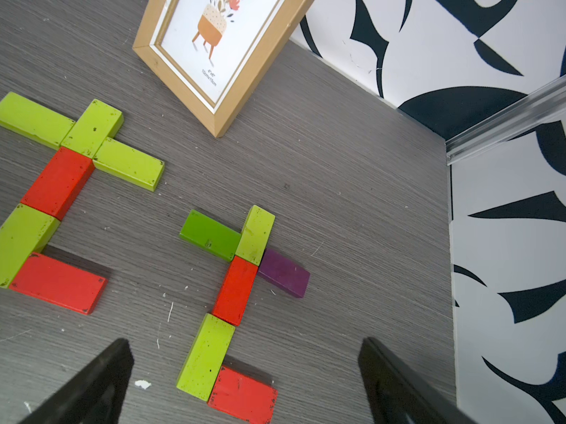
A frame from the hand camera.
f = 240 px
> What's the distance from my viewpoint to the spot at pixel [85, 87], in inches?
9.4 in.
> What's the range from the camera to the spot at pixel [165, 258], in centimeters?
22.2 cm.
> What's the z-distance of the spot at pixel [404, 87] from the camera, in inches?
18.6 in.
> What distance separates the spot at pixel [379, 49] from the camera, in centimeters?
43.0 cm.
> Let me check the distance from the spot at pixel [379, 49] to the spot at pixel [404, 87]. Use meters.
0.083 m.
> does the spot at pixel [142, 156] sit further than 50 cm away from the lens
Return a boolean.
False
